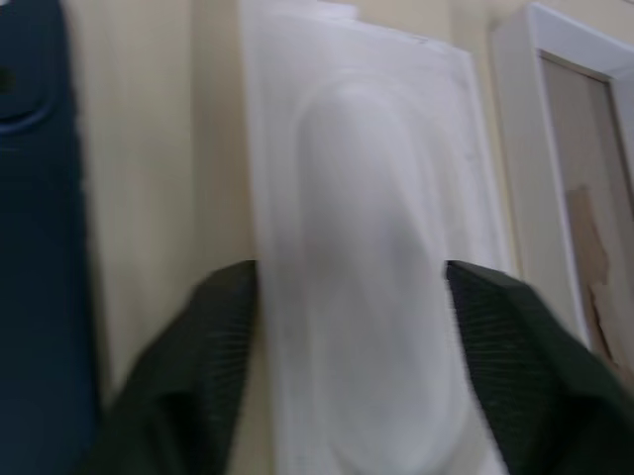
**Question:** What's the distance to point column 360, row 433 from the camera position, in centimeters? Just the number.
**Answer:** 10.8

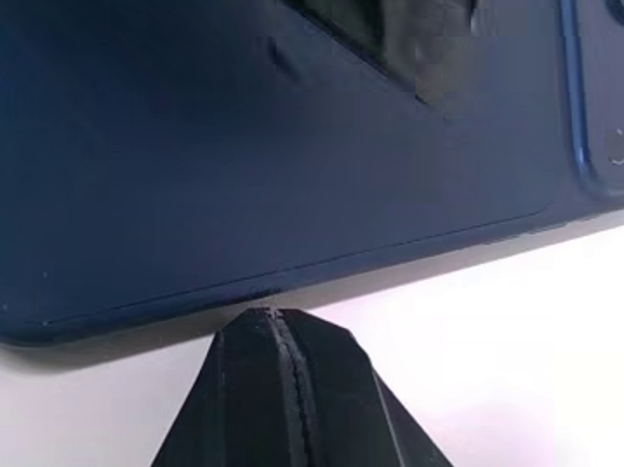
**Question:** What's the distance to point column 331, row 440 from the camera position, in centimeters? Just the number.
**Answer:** 6.4

